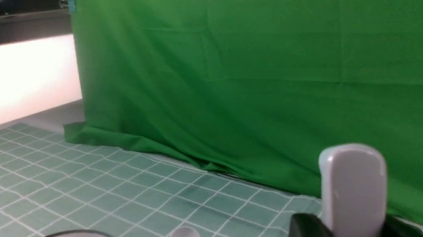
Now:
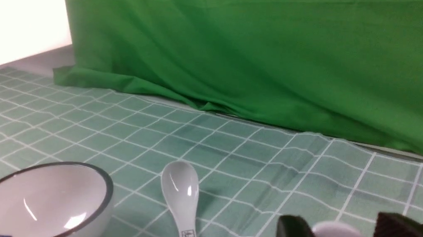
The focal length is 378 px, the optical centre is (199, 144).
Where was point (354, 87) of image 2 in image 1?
hidden
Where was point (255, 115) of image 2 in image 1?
[255, 177]
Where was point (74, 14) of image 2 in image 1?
[87, 78]
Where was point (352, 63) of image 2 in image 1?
[342, 135]
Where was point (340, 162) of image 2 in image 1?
hidden
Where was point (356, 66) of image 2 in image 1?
[346, 137]
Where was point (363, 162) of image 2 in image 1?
hidden
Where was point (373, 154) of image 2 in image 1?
hidden
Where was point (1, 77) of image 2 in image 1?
[14, 133]
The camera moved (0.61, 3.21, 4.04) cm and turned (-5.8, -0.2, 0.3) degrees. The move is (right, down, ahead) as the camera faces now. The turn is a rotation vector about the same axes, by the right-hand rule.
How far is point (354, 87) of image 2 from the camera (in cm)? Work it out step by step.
Same point in image 1: hidden, so can't triangulate
Depth: about 44.6 cm
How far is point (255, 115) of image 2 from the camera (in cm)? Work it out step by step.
Same point in image 1: (255, 177)
Lens distortion: small
Without the rotation = (255, 177) rotated by (5.8, 0.2, -0.3) degrees = (256, 138)
Disparity in y = 138 - 115 = 23 px
Pixels from centre = 138 - 144 = -6 px
Depth = (focal length * move down - pixels from centre * move ahead) / disparity = (378 * 3.21 - (-6) * 4.04) / 23 = (1213.38 - (-24.24)) / 23 = 1237.62 / 23 = 53.8 cm
